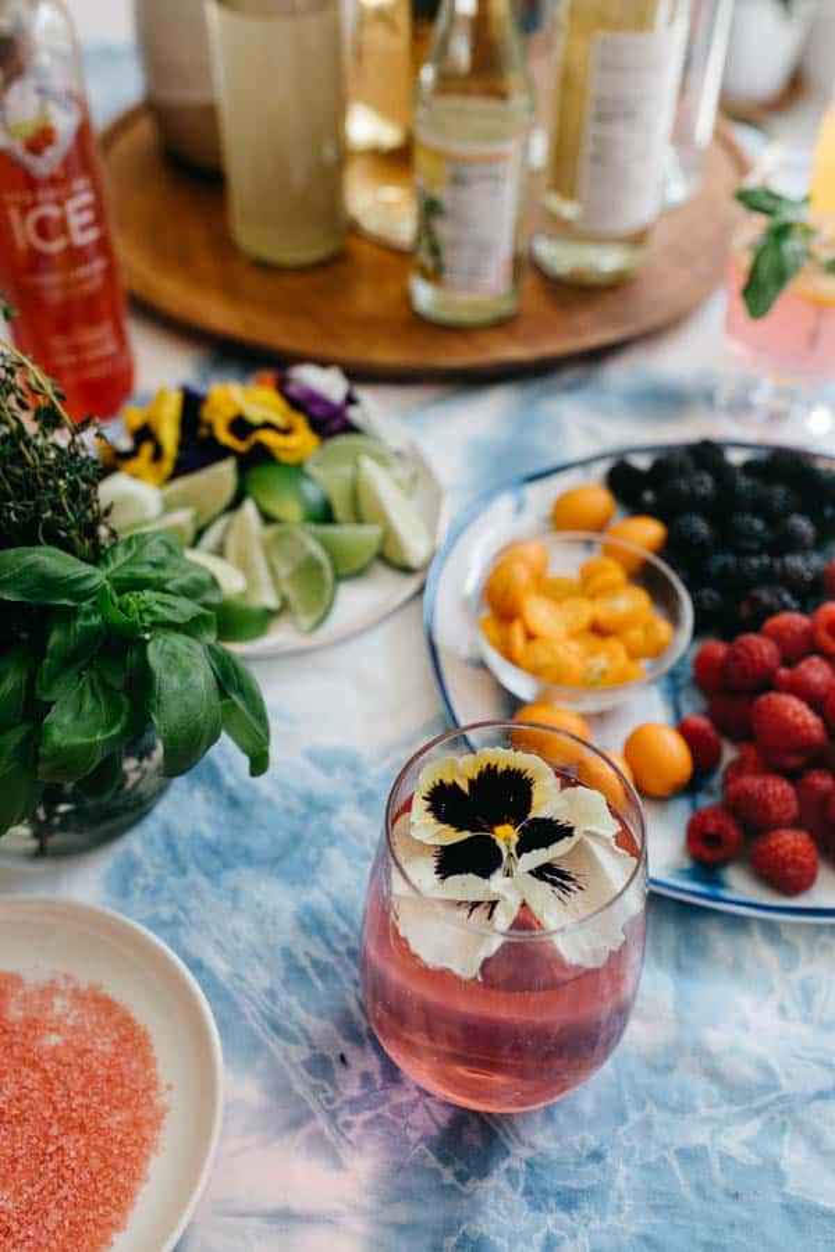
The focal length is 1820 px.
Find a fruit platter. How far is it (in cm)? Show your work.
Position in the image: (280, 501)
Edge pixels: (107, 434), (425, 568)
Span in pixels = sqrt((425 - 107)^2 + (568 - 434)^2) = 345 px
Actual span ≈ 15.1 cm
Distance = focal length * actual span / span in pixels = 1820 * 15.1 / 345 = 79.7 cm
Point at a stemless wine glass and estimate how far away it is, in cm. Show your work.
Position in the image: (504, 914)
Edge pixels: (484, 1109), (523, 725)
Span in pixels = sqrt((523 - 484)^2 + (1109 - 725)^2) = 386 px
Actual span ≈ 12.3 cm
Distance = focal length * actual span / span in pixels = 1820 * 12.3 / 386 = 58.0 cm
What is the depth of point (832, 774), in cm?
69.3
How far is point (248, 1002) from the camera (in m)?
0.656
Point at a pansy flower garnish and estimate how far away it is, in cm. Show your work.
Position in the image: (504, 860)
Edge pixels: (395, 854), (632, 863)
Span in pixels = sqrt((632 - 395)^2 + (863 - 854)^2) = 237 px
Actual span ≈ 7.6 cm
Distance = focal length * actual span / span in pixels = 1820 * 7.6 / 237 = 58.4 cm
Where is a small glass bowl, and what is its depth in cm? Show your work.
Position in the image: (569, 564)
Edge pixels: (478, 633), (689, 603)
Span in pixels = sqrt((689 - 478)^2 + (633 - 603)^2) = 213 px
Actual span ≈ 8.9 cm
Distance = focal length * actual span / span in pixels = 1820 * 8.9 / 213 = 76.0 cm
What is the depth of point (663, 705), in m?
0.742
